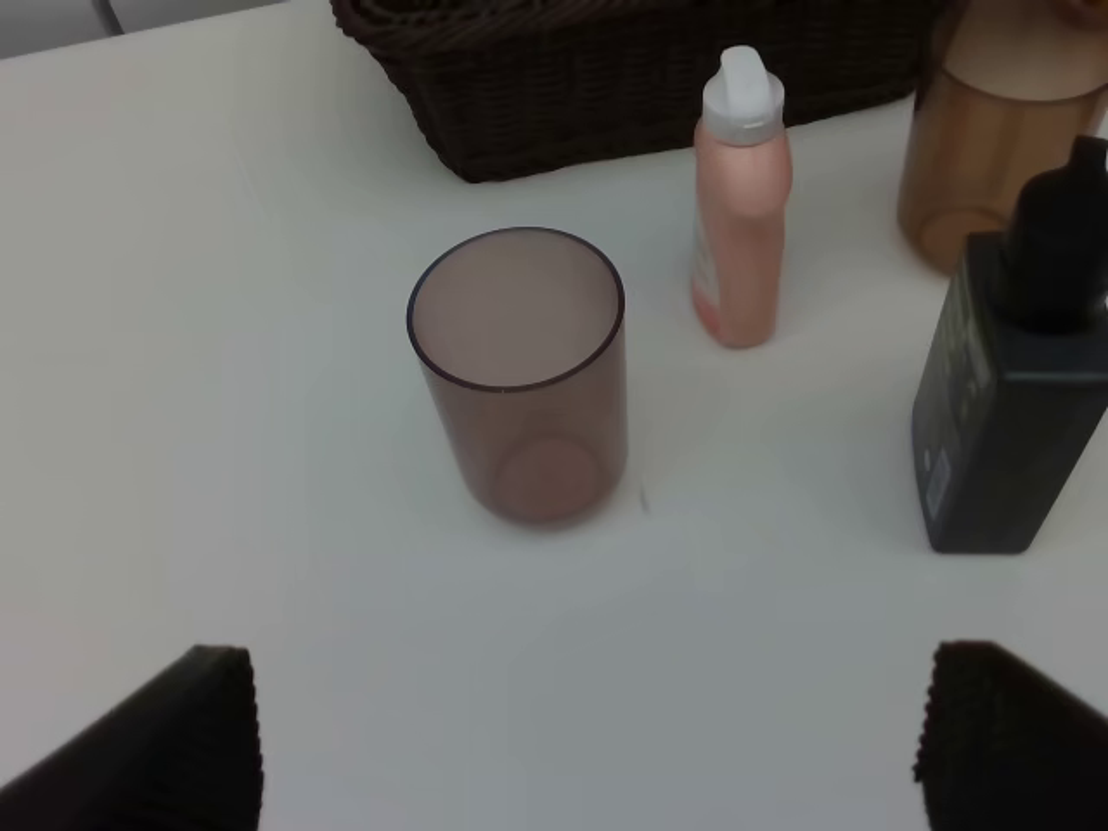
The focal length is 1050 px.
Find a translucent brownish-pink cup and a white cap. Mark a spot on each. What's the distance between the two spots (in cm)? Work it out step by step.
Translucent brownish-pink cup: pixel (516, 310), depth ≈ 38.2 cm
White cap: pixel (745, 96), depth ≈ 36.4 cm
Difference across the image ≈ 10.7 cm
Depth difference = 38.2 - 36.4 = 1.8 cm
Total distance = sqrt(difference across the image^2 + depth difference^2) = sqrt(10.7^2 + 1.8^2) = 10.9 cm
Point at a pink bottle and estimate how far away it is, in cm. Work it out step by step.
Location: (745, 160)
Opposite edges: (697, 196), (786, 197)
Apparent size = sqrt((786 - 697)^2 + (197 - 196)^2) = 89 px
Actual size ≈ 3.2 cm
Distance from the camera = focal length * actual size / apparent size = 1050 * 3.2 / 89 = 37.8 cm
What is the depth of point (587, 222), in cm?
50.6
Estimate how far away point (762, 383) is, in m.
0.447
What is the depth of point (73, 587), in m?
0.405
